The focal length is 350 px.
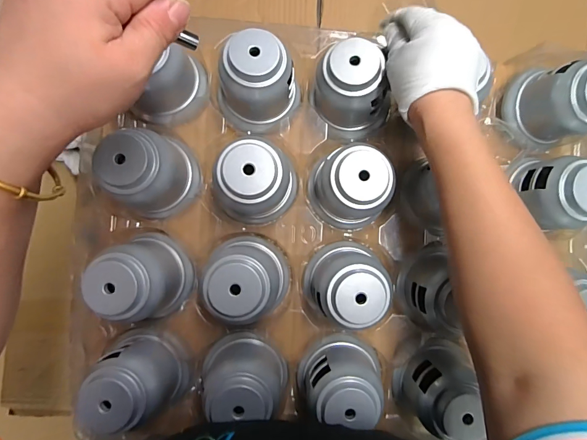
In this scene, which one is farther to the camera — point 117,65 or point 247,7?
point 247,7

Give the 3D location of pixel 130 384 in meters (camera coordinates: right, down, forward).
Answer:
(-0.144, 0.147, 0.317)

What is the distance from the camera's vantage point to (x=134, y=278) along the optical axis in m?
0.312

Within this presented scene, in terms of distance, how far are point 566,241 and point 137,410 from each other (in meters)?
0.472

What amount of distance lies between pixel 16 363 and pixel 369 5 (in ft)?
2.325

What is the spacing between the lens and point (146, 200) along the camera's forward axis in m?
0.344

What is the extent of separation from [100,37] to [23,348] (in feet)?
1.645

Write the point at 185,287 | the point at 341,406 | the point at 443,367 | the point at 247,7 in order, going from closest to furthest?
the point at 341,406 < the point at 443,367 < the point at 185,287 < the point at 247,7

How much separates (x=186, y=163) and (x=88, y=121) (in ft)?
0.646

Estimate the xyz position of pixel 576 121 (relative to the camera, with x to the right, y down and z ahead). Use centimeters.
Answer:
(28.7, -10.0, 33.3)

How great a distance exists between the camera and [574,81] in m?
0.319

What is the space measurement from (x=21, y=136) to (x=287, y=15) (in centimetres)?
43.8

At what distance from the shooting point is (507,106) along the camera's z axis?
38.8 cm

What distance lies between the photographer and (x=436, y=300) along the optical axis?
0.317m

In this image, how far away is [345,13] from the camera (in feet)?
1.661

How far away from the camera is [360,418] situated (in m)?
0.306

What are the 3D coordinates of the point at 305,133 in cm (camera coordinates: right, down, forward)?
(1.6, -10.1, 40.5)

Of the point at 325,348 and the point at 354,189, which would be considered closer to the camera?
the point at 354,189

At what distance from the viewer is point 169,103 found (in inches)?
15.44

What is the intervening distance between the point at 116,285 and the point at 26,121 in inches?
6.73

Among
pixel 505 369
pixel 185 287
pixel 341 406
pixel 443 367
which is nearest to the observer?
pixel 505 369

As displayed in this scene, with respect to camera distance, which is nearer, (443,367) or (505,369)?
(505,369)

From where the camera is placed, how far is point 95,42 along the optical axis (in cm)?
17.1
